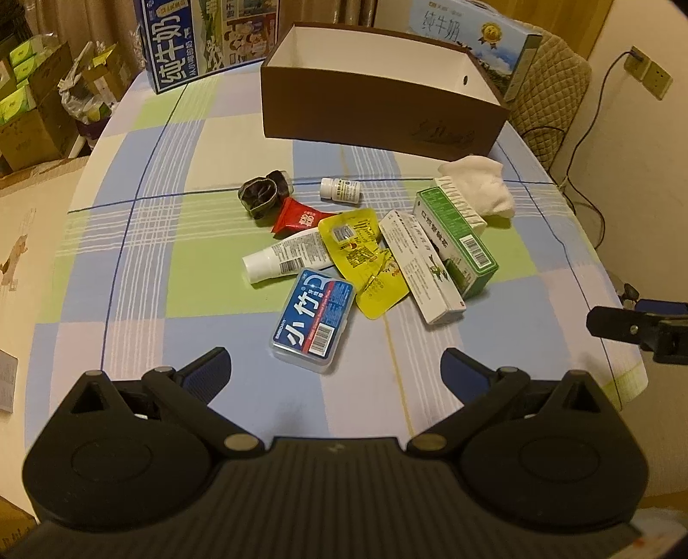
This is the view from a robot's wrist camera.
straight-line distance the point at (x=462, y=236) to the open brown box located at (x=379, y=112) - 21.0 centimetres
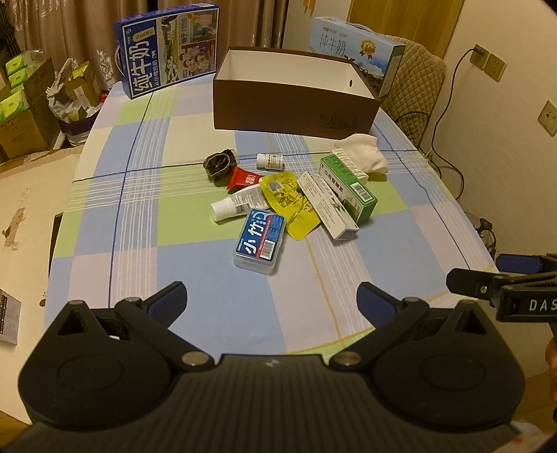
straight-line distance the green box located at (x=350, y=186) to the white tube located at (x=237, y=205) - 17.5 centimetres
